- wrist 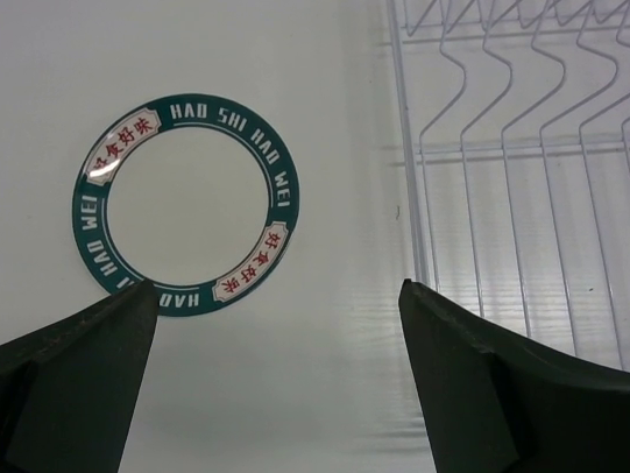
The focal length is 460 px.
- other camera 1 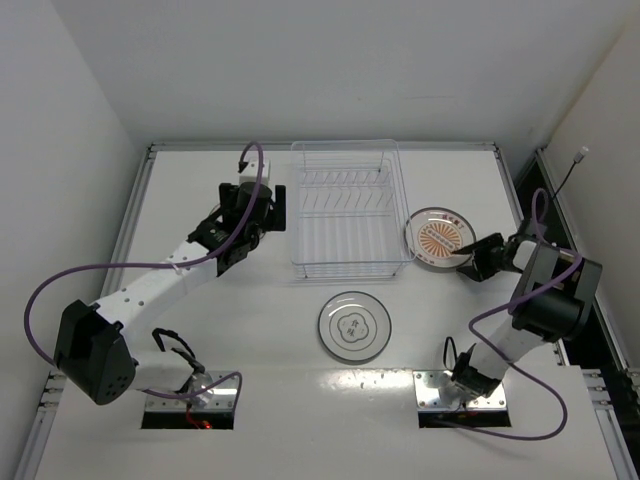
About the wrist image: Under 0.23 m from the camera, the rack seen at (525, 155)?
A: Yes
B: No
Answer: B
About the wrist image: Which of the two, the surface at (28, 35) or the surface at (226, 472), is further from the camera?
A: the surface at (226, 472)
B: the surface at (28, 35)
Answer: B
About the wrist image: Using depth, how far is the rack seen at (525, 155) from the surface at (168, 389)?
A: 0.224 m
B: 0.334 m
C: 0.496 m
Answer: B
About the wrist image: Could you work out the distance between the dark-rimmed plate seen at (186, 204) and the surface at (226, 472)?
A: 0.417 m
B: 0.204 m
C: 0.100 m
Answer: B
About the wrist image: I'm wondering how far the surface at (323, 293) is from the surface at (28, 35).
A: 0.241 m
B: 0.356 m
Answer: B
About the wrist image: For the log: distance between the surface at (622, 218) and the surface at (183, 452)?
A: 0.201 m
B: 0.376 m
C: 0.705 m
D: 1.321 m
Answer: B
